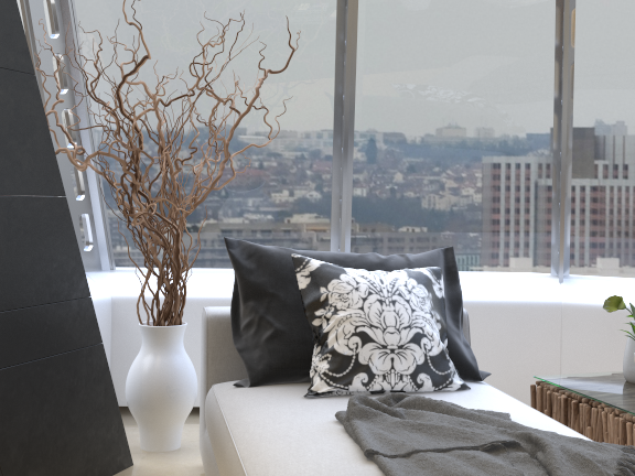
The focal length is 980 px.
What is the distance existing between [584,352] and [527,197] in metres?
0.97

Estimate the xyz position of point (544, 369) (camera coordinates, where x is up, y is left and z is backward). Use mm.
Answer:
(-706, -1215, -5224)

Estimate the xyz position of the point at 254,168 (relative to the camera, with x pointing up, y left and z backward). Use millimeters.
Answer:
(397, 356, -5544)

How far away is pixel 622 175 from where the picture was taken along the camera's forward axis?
5355mm

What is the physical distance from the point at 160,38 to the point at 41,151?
186 cm

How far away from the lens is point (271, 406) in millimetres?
3419

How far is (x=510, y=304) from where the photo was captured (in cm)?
521

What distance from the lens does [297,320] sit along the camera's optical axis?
384 centimetres

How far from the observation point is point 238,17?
17.3 ft

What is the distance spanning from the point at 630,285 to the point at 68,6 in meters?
3.38

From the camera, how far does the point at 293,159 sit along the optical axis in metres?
5.53

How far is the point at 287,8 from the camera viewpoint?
5.25 m

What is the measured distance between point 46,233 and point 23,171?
266 mm

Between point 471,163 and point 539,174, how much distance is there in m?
0.40

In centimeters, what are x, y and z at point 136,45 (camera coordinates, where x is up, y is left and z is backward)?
(105, 98, -532)

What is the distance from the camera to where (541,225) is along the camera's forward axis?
18.5 feet

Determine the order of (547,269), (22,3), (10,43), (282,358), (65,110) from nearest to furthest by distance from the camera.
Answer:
(10,43) → (282,358) → (22,3) → (65,110) → (547,269)

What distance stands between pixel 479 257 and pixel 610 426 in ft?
7.17

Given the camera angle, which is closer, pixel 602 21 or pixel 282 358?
pixel 282 358

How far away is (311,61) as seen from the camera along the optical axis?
534cm

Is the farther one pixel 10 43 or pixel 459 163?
pixel 459 163

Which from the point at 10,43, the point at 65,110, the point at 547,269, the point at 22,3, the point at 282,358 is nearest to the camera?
the point at 10,43

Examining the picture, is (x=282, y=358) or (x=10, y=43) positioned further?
(x=282, y=358)
